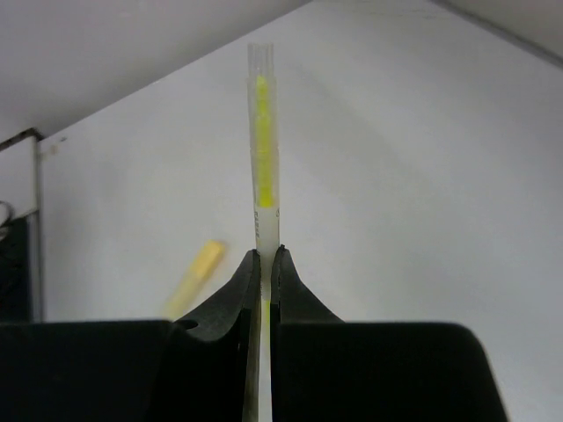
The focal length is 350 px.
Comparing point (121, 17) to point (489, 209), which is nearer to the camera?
point (489, 209)

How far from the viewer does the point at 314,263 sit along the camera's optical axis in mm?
364

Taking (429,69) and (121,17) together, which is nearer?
(429,69)

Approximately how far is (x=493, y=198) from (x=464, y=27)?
301mm

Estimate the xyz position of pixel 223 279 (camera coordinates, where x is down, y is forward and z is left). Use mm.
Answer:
(72, 380, 65)

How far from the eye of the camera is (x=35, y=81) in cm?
58.3

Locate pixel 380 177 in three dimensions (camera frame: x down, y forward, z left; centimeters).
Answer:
(-4.2, 40.1, -11.2)

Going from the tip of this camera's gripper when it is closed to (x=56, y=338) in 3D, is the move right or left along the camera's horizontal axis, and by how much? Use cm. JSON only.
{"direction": "left", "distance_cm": 1.7}

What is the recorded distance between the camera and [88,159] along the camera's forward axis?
21.87 inches

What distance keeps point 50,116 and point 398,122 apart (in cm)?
60.9

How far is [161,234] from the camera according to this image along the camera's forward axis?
435 mm

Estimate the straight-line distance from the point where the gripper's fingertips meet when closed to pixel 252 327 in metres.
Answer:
0.072

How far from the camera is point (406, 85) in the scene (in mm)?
469

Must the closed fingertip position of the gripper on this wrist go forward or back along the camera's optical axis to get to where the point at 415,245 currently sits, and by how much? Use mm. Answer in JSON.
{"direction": "forward", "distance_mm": 198}

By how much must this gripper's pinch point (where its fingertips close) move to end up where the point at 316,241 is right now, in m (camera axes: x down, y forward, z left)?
(0.011, 0.227, -0.041)

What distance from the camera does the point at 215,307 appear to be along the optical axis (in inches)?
3.41

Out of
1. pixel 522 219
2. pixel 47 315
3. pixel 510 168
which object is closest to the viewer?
pixel 522 219

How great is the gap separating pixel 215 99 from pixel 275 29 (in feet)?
0.633

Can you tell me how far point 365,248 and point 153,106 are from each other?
441mm

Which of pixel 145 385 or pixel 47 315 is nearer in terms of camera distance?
pixel 145 385

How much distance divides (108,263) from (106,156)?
0.667ft

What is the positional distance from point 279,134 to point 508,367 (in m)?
0.361

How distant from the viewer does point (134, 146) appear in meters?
0.544

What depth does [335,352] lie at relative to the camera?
32 millimetres

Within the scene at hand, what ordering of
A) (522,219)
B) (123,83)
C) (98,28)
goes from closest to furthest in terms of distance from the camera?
(522,219), (98,28), (123,83)

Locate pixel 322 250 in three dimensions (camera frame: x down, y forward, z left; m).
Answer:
(0.039, 0.370, -0.042)

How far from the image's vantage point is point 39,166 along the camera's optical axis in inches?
22.79
